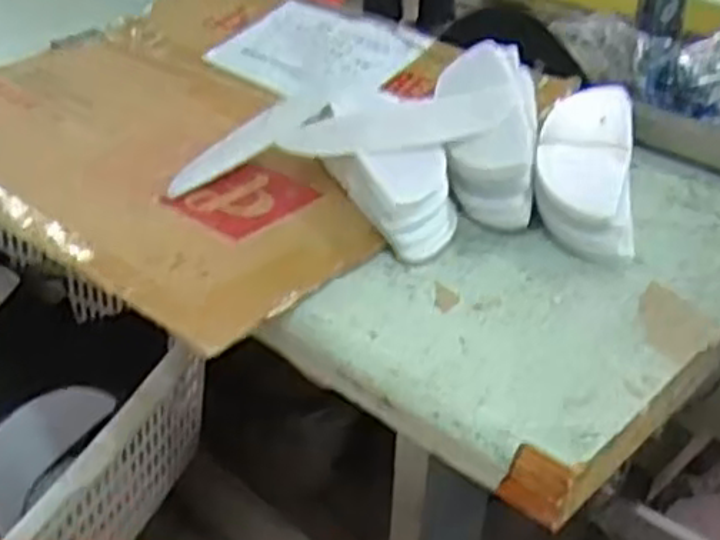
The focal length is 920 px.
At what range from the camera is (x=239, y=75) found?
99.0cm

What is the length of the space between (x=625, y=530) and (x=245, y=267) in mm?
889

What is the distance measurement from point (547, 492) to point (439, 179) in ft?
0.922

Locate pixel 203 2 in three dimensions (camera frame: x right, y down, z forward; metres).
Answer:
(-0.194, -0.333, 1.137)

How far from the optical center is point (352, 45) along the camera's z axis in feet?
3.289

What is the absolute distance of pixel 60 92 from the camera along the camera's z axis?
3.183 ft

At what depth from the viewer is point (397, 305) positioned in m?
0.660

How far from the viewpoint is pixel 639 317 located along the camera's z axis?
0.649 meters

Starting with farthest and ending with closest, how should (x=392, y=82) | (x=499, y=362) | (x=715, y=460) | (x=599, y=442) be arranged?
(x=715, y=460) → (x=392, y=82) → (x=499, y=362) → (x=599, y=442)

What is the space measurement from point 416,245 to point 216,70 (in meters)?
0.414

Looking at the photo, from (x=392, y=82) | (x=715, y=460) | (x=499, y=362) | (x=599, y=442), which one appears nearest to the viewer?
(x=599, y=442)

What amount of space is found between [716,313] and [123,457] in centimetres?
55.7

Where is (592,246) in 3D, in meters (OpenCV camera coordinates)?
(0.176, -0.018, 0.695)

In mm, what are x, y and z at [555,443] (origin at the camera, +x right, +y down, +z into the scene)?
(116, 104, 547)

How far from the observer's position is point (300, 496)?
1405 millimetres

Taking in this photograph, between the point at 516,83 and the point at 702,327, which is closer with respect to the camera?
the point at 702,327

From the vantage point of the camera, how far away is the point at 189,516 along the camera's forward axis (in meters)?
1.327

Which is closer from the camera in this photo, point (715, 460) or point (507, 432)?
point (507, 432)

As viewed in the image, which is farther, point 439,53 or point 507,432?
point 439,53

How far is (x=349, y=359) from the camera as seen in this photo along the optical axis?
62.5 centimetres

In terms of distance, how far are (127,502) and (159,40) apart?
52.3cm

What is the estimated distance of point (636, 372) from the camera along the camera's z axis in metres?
0.598

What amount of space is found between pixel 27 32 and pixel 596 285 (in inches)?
42.60
